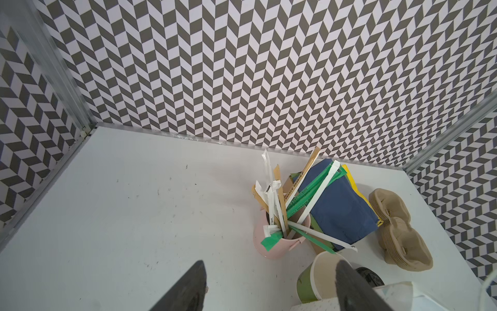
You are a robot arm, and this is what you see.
[INFO] hand lateral shift for the open green cup @ (317, 275): right: 10 centimeters
[INFO] jaw tip to the dark blue napkin @ (342, 210) distance: 39 centimeters
[INFO] the open green cup @ (317, 275) distance from lens: 33 centimeters
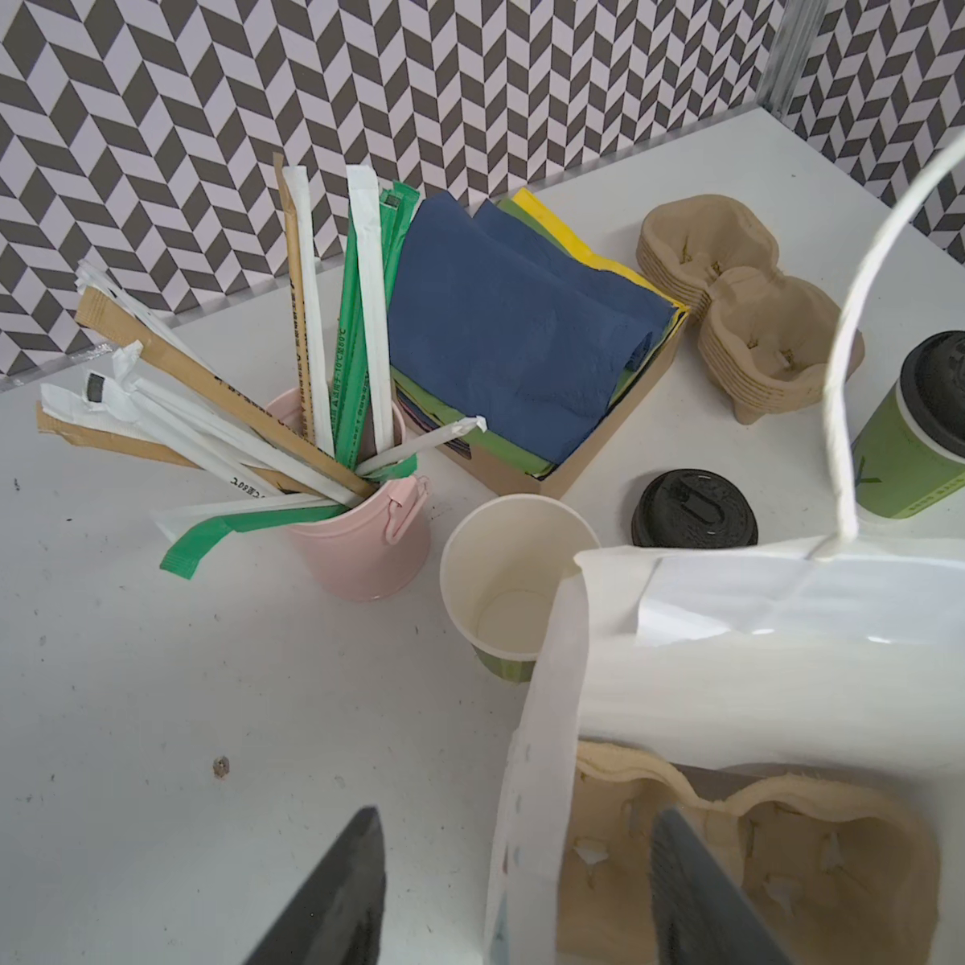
[INFO] hand lateral shift for the carrier @ (761, 860): right: 14 centimeters
[INFO] the carrier @ (761, 860) distance from lens: 29 centimeters
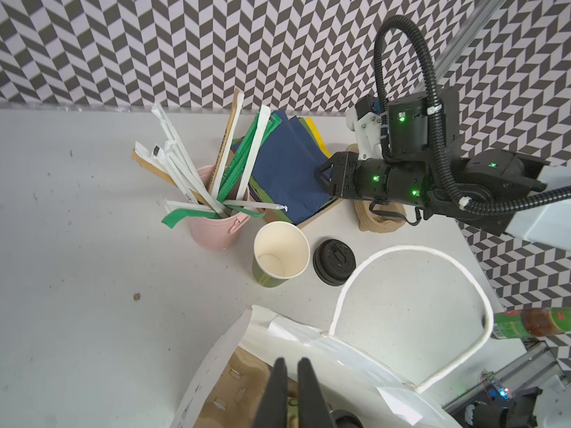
[INFO] hand lateral shift for the pink straw cup @ (215, 229): left: 11 centimeters
[INFO] the pink straw cup @ (215, 229) distance from lens: 39 centimeters
